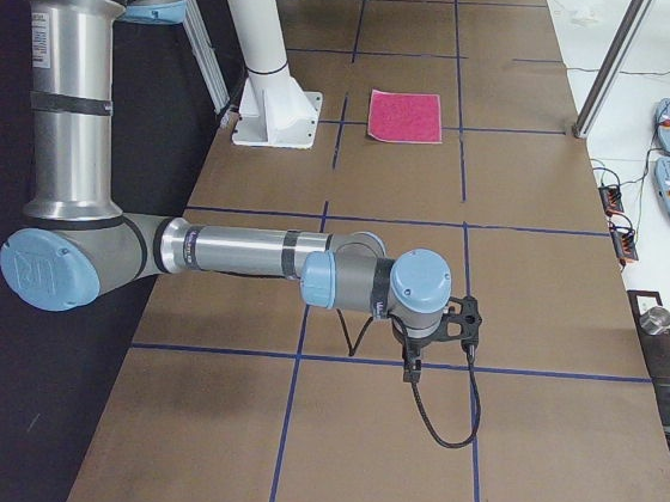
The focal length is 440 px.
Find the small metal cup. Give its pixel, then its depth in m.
(653, 320), 1.080 m
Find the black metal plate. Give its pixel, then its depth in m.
(661, 354), 1.063 m
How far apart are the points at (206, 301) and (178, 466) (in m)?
0.37
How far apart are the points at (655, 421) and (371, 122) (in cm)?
112.5
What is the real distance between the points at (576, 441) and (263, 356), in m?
0.70
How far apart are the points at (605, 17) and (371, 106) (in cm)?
132.9
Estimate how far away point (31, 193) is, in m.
0.80
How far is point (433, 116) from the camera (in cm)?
149.4
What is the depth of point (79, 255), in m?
0.57
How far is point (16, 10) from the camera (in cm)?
71.9
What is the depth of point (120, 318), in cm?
115.0
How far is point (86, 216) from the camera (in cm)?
57.9
